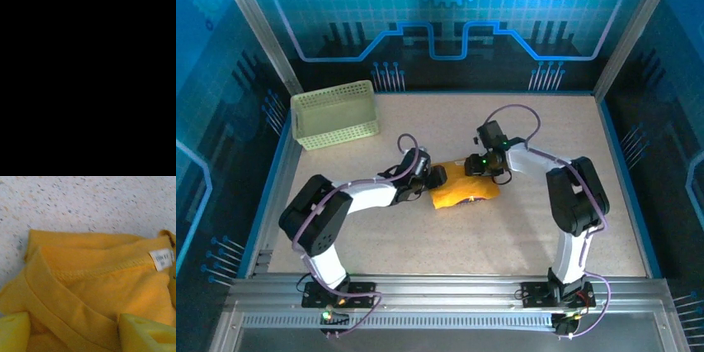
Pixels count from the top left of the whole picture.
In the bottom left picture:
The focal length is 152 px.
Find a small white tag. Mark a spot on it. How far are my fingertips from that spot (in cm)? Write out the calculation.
Where the fingertips would meet: at (74, 321), depth ≈ 9.3 cm
Small white tag: at (161, 259), depth ≈ 13.1 cm
Ahead = object depth − fingertip depth = 13.1 − 9.3 = 3.8 cm
Right of the fingertips ≈ 7.7 cm
Down from the fingertips ≈ -4.0 cm
Total distance = √(ahead² + right² + down²) = √(3.8² + 7.7² + (-4.0)²) = 9.5 cm
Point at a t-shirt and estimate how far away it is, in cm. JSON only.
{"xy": [103, 289], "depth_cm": 10.0}
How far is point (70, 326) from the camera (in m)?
0.085
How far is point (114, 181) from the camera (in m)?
0.187
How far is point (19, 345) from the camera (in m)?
0.078
